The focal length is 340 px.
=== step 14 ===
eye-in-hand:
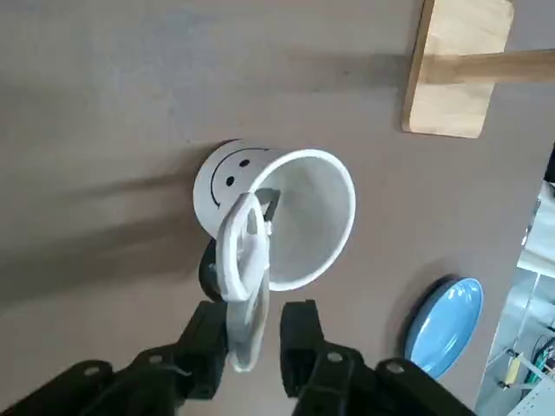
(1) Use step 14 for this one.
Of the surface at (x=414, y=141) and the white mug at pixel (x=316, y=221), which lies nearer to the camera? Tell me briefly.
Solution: The nearer one is the white mug at pixel (x=316, y=221).
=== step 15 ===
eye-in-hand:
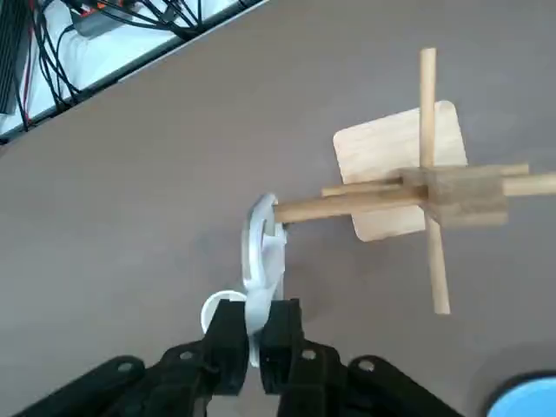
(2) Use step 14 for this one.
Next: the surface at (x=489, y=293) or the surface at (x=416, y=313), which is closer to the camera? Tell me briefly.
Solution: The surface at (x=416, y=313), I think.
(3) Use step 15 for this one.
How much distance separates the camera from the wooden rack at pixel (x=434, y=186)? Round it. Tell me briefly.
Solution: The camera is 15 centimeters from the wooden rack at pixel (x=434, y=186).
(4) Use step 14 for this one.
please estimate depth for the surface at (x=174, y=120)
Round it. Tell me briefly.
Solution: The surface at (x=174, y=120) sits about 24 centimeters away.
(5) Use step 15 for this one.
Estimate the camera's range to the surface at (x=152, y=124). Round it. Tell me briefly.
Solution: Roughly 56 centimeters.
